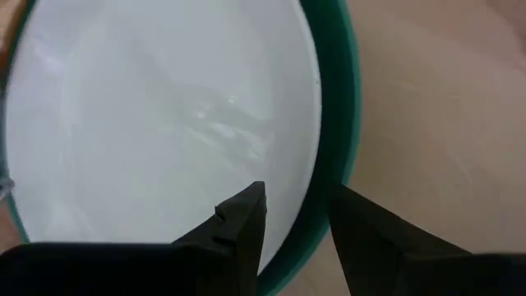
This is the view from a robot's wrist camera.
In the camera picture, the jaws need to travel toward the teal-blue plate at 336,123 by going up.
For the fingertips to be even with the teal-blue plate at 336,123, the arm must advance 2.5 cm.
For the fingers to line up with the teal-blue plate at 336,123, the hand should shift 2.3 cm right.
